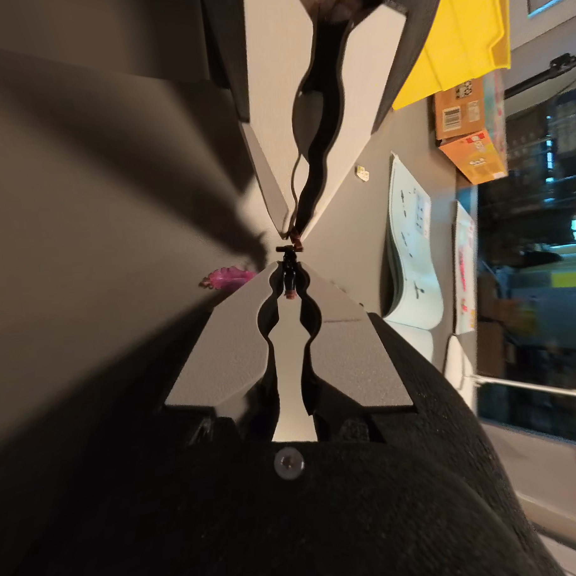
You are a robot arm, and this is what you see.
> Camera-to-spot at pixel (356, 320) range? Measure in cm. Roughly is fine.
9cm.
> From this vantage point, how far off is the spot at pixel (337, 106)? Measure in cm. Roughly is fine.
11cm.
> What's the distance to the spot at pixel (361, 217) from the camera position? Measure in cm. Roughly is fine.
24cm.
> I'd like the distance from the camera to the spot at pixel (564, 345). Measure in cm. Roughly is fine.
384cm.
> camera to the spot at pixel (273, 203) distance pls
Measure in cm. Roughly is fine.
13cm.
